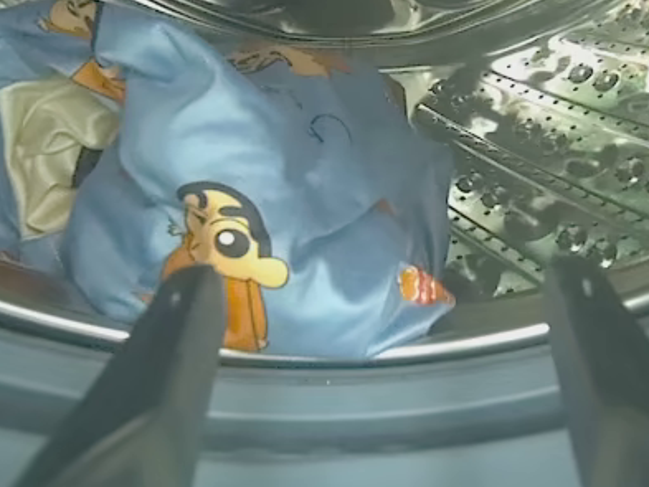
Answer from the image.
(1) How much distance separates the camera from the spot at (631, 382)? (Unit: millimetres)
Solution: 82 mm
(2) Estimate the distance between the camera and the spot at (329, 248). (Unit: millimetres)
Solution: 211 mm
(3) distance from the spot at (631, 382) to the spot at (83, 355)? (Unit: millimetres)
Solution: 153 mm
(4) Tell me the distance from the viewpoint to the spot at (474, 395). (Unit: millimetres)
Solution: 206 mm
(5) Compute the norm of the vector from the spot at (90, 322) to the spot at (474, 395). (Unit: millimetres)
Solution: 98 mm
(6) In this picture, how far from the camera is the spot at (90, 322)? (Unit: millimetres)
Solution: 208 mm
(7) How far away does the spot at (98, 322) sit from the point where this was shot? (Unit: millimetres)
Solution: 208 mm
